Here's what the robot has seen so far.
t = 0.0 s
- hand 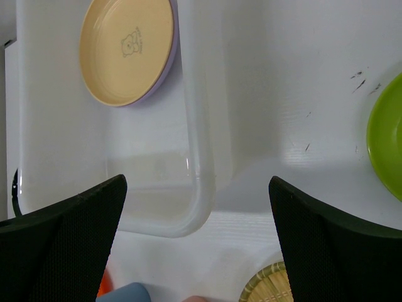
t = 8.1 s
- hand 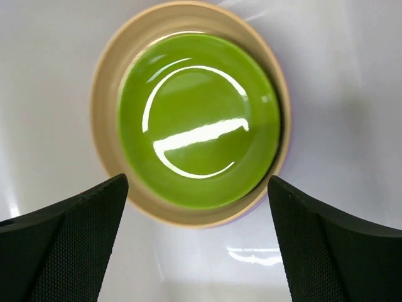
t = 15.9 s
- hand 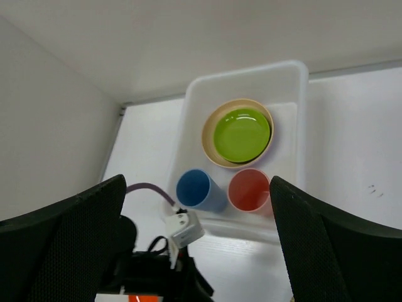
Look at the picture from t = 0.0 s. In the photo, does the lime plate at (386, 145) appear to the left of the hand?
No

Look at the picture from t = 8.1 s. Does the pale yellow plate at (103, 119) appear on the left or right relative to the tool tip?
Left

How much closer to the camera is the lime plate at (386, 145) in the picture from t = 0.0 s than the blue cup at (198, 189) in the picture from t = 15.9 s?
35.5 cm

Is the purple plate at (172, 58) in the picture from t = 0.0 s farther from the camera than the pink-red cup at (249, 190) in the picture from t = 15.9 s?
No

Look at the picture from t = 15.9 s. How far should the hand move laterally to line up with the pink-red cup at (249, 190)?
Right 9.2 cm

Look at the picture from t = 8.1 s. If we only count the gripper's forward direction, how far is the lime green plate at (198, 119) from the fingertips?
Roughly 8.0 cm

